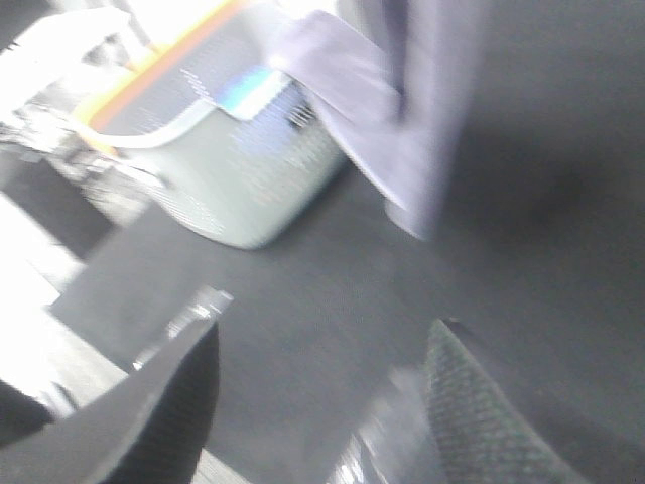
Question: Can you tell if the grey basket at pixel (253, 171) is closer to the camera than the spot at (574, 322)? Return a boolean.
Answer: false

Question: Estimate the distance between the camera and the spot at (183, 185).
Answer: roughly 0.530 m

Question: What depth does the camera see the spot at (533, 236) at?
Answer: roughly 0.453 m

Question: What's the camera's distance to the spot at (362, 427)?
Answer: roughly 0.400 m

Question: The spot at (615, 339) is how far from the camera?
Answer: roughly 0.367 m

Question: What depth does the camera see the spot at (502, 322) at?
Answer: roughly 0.411 m

Question: From where this photo was taken, how far away is the spot at (221, 396)?
Answer: roughly 0.479 m

